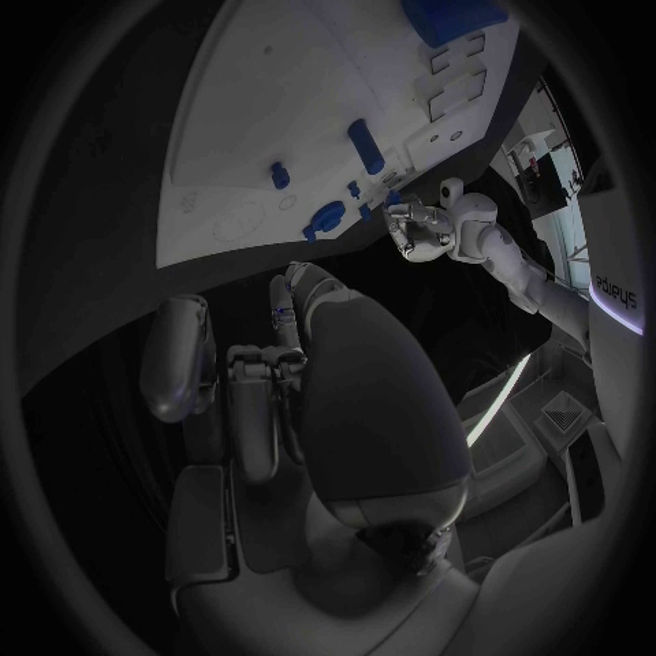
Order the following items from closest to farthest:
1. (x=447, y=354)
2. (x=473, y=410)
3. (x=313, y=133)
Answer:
(x=313, y=133) → (x=447, y=354) → (x=473, y=410)

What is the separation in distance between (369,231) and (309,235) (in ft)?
1.283

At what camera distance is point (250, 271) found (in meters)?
0.349

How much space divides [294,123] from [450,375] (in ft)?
3.810

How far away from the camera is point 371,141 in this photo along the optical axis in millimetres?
114

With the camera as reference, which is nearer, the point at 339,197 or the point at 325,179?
the point at 325,179

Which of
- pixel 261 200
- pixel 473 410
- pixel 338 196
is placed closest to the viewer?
pixel 261 200

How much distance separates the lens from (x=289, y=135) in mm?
100

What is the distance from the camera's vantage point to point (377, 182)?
24.4cm

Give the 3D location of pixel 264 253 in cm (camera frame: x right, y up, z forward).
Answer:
(-10.8, 10.8, 31.0)

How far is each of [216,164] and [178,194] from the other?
44mm

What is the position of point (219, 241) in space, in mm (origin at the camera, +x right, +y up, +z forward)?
(-128, 85, 192)

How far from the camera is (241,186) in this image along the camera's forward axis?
0.120m

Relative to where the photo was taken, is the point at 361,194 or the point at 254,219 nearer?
the point at 254,219

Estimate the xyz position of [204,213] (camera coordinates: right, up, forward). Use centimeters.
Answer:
(-11.3, 8.6, 13.7)

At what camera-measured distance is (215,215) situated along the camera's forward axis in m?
0.148

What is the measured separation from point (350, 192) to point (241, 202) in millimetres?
158

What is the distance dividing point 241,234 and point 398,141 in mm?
221

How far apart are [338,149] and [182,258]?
0.632 feet

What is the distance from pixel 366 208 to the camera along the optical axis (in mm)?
326

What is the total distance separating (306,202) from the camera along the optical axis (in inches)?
8.98

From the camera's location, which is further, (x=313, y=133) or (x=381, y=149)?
(x=381, y=149)

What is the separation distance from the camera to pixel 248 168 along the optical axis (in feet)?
0.355
